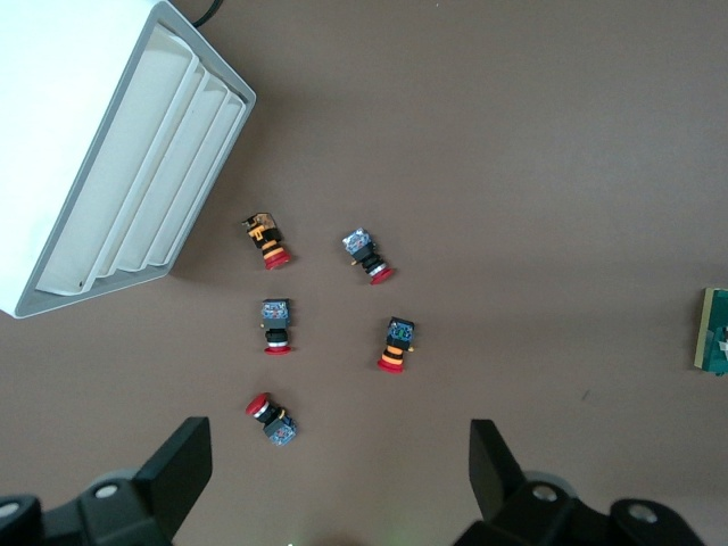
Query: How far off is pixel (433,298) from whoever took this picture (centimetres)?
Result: 64.5 centimetres.
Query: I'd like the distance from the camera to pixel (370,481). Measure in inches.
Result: 27.0 inches.
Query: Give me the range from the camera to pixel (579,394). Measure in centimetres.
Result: 66.7 centimetres.
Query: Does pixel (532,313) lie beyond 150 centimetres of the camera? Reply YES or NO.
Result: NO.
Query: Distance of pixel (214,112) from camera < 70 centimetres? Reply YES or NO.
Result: YES.
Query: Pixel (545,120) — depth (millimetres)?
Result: 611 millimetres.
